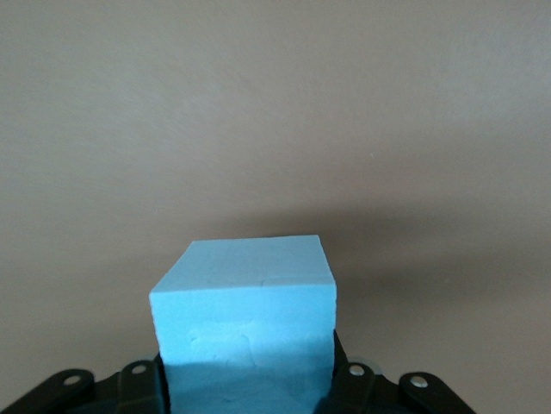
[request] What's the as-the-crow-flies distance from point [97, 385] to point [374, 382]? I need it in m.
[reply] 0.093
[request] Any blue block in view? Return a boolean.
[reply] True
